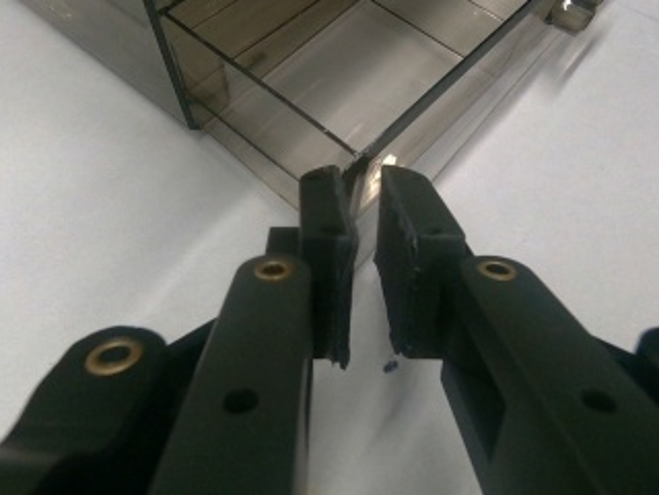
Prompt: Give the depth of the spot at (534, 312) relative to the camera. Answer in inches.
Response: 2.5in

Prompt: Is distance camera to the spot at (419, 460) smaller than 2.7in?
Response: no

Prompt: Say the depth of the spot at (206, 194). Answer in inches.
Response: 4.9in

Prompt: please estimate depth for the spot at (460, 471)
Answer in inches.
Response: 3.9in

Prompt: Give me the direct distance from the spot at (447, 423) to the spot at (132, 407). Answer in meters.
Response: 0.075m

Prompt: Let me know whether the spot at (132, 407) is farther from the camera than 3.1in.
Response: no

